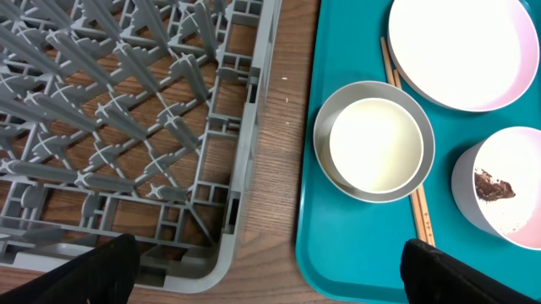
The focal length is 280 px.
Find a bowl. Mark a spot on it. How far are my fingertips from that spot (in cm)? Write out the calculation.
Where the fingertips would meet: at (268, 249), depth ≈ 9.5 cm
Bowl: at (496, 171), depth ≈ 30.0 cm
Ahead = object depth − fingertip depth = 30.0 − 9.5 = 20.5 cm
Right of the fingertips ≈ 25.0 cm
Down from the fingertips ≈ -1.3 cm
Distance = √(ahead² + right² + down²) = √(20.5² + 25.0² + (-1.3)²) = 32.4 cm
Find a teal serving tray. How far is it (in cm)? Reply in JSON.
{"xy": [353, 233], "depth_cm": 29.3}
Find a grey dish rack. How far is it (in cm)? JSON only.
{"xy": [73, 28], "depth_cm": 28.9}
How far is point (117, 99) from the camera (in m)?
0.269
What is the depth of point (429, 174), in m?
0.310
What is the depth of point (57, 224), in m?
0.262
